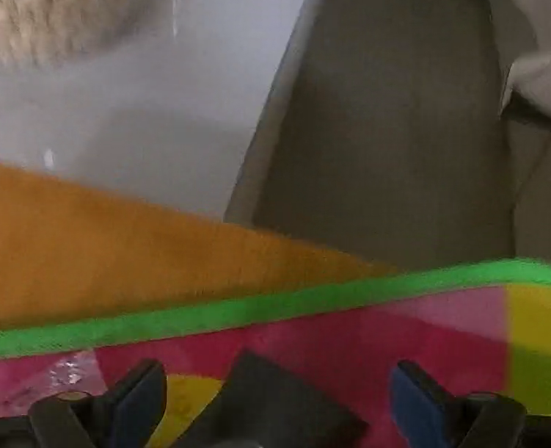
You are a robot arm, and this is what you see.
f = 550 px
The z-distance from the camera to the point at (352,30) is 127.1 cm.
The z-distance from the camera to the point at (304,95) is 109.0 cm.
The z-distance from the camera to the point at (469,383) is 20.7 cm.
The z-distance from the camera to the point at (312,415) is 15.0 cm.
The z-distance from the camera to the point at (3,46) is 41.4 cm.
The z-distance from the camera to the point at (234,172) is 43.8 cm.
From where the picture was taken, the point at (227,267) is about 23.4 cm away.
